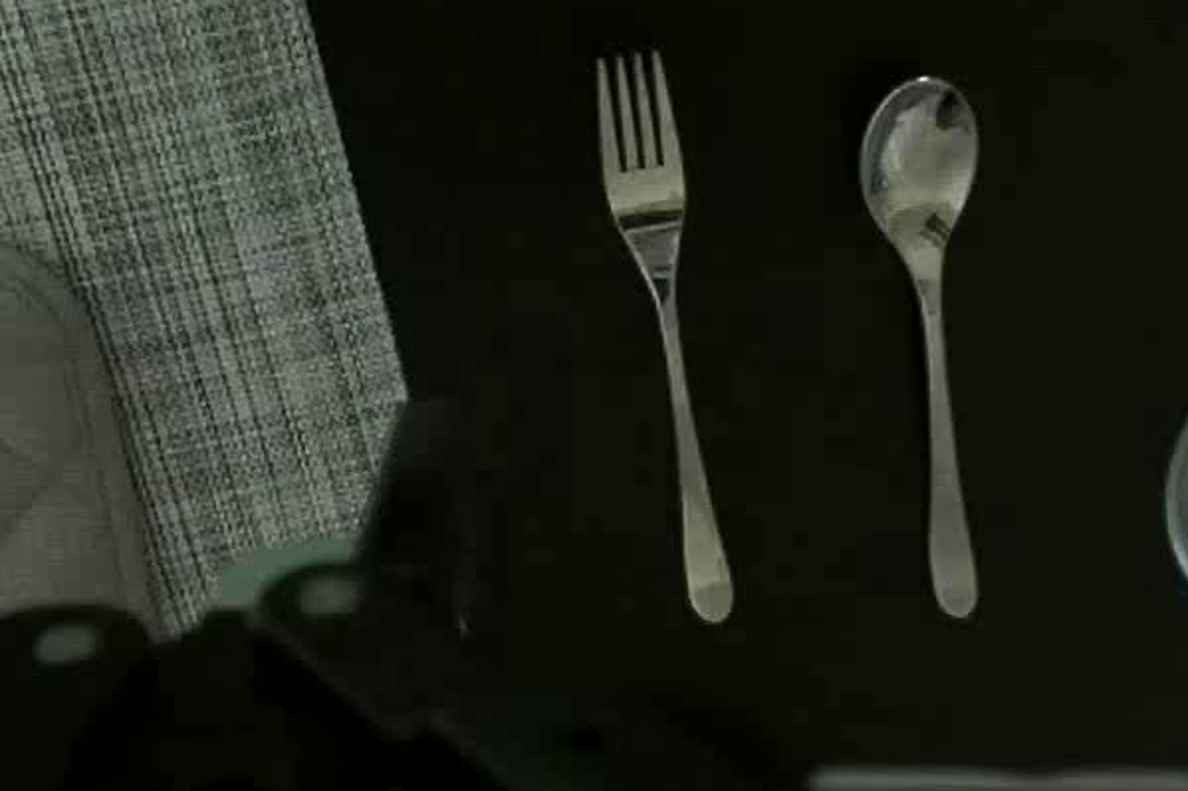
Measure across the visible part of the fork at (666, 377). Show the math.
Real span: about 17.5 cm
Edges: (628, 54), (695, 611)
Span in pixels = sqrt((695 - 628)^2 + (611 - 54)^2) = 561 px
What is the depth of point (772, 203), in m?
0.420
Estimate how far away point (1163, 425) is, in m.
0.447
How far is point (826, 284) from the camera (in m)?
0.428
